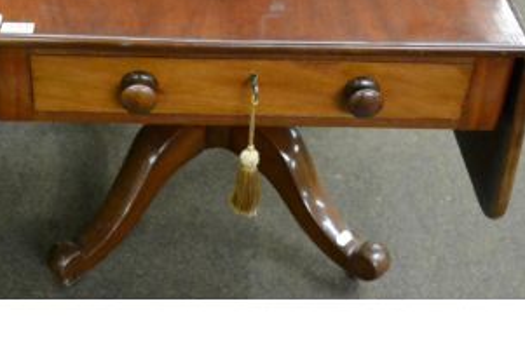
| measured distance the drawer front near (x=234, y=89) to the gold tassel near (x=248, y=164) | 17 cm. |
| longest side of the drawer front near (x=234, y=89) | 53 cm. |
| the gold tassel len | 19 cm. |
